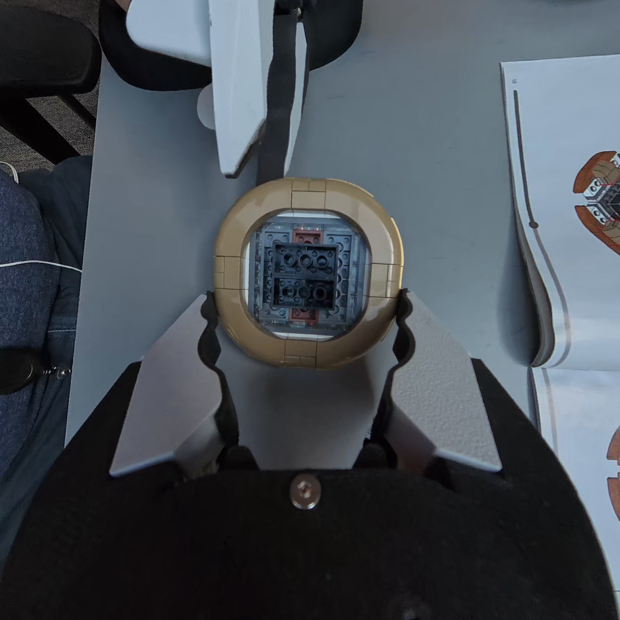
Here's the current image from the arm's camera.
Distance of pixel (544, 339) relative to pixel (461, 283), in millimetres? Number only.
47
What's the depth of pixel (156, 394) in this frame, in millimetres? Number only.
74
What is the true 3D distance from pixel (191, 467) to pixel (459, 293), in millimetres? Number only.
151
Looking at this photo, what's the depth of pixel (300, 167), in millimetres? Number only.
169
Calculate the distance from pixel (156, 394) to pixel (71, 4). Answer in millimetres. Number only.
2043
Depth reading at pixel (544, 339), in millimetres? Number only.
131
